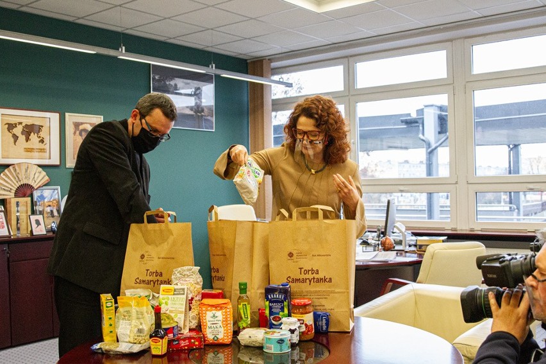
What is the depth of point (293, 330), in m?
1.619
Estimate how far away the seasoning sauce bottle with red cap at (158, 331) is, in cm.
155.9
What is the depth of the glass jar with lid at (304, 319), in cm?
166.6
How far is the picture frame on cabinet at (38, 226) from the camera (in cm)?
486.3
